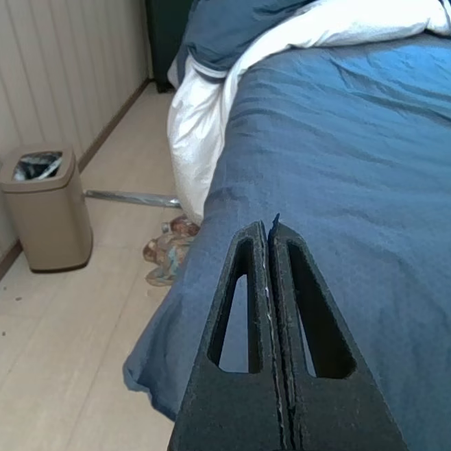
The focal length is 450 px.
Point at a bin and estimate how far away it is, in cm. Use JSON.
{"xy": [42, 187], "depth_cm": 94.1}
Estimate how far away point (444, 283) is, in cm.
37.1
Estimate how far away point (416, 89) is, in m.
0.669
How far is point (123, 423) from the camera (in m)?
0.762
